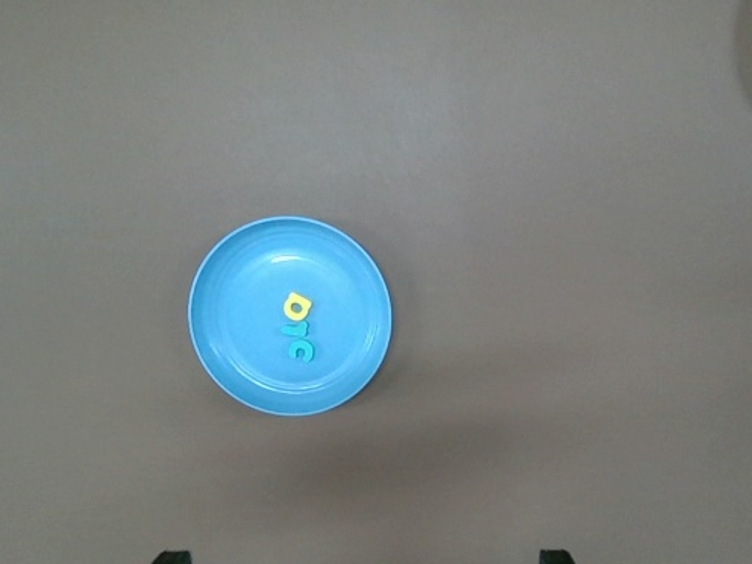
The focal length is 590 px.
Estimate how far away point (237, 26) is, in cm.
54.4
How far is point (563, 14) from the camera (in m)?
0.55
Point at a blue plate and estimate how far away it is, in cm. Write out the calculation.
Position in the image: (290, 299)
Endpoints: (190, 316), (390, 316)
Size in the image = 390 - 190 = 200 px
Actual size ≈ 19.6 cm
Depth = focal length × actual size / size in the image = 590 × 19.6 / 200 = 57.8 cm
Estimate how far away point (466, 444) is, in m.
0.63
